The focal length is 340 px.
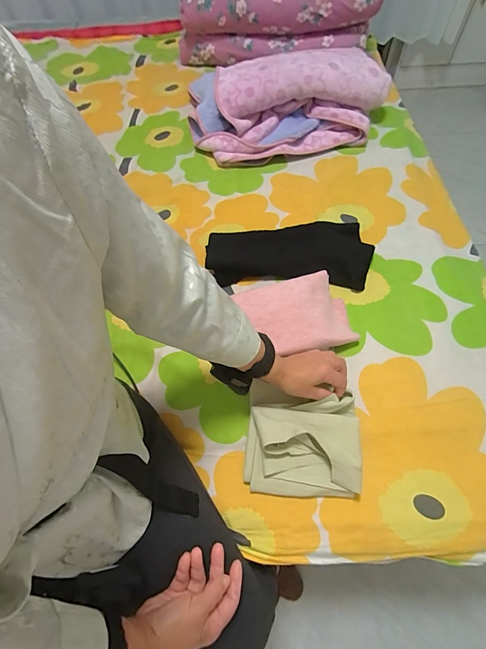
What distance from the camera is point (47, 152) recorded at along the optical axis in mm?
186

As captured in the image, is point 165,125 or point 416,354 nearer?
point 416,354

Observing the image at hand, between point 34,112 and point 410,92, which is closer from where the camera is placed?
point 34,112

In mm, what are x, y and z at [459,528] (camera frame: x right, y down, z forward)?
(332, 312, 518)

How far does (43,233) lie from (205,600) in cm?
43.1

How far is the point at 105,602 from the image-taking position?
0.37m

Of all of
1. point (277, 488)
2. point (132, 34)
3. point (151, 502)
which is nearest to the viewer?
point (151, 502)

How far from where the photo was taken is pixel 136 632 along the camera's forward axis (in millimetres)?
356

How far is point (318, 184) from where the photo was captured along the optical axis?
907mm

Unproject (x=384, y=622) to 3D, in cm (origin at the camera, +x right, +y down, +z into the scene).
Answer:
(36.6, 77.1, 87.8)

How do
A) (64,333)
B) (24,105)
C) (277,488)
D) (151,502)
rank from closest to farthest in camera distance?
(24,105), (64,333), (151,502), (277,488)

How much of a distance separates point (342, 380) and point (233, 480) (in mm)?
246

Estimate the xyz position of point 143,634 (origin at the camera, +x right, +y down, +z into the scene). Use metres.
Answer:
(-0.106, 0.327, 0.357)

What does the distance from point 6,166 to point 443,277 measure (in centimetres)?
78.5

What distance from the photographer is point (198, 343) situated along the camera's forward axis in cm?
41.9

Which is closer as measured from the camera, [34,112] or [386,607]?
[34,112]

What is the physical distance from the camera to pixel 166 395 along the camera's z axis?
62.9 centimetres

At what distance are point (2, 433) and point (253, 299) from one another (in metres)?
0.47

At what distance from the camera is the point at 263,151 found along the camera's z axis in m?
0.92

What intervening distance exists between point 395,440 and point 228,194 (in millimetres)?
695

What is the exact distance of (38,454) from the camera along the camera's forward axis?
0.771ft

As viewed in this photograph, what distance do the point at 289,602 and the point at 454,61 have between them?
8.688 ft

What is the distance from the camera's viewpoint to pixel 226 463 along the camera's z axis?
1.895 feet
